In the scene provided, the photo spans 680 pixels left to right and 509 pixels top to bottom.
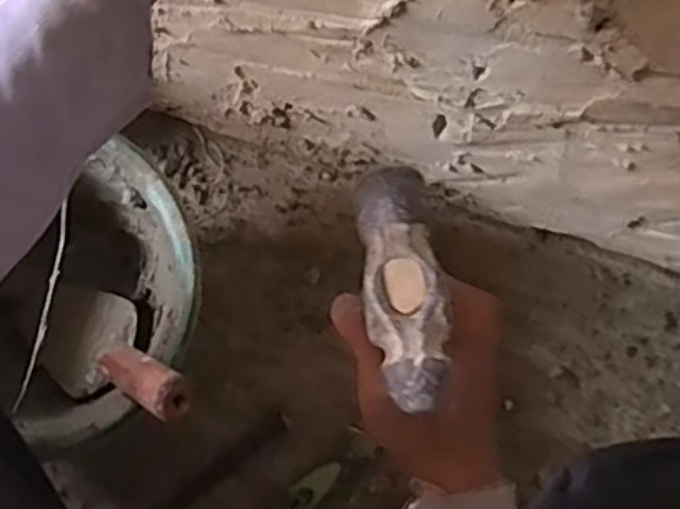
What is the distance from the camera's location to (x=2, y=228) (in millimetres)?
314

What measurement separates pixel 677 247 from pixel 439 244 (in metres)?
0.21

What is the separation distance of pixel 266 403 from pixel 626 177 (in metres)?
0.37

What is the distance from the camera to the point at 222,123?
30.78 inches

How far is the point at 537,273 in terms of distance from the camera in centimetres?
84.7

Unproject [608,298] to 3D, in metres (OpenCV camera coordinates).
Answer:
(0.262, 0.041, 0.852)

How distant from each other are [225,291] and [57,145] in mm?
479

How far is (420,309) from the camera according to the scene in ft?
1.13

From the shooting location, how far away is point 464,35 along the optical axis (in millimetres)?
535

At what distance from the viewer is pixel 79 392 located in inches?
25.93

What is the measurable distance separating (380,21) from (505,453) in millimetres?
447

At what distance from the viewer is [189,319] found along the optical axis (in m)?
0.60

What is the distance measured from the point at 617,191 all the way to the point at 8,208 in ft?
1.75

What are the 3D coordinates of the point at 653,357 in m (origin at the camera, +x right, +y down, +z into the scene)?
(0.297, 0.098, 0.844)

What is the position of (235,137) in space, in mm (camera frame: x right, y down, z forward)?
(-113, -126, 821)

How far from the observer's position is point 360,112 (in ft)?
2.24

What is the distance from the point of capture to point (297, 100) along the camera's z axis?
2.286 ft
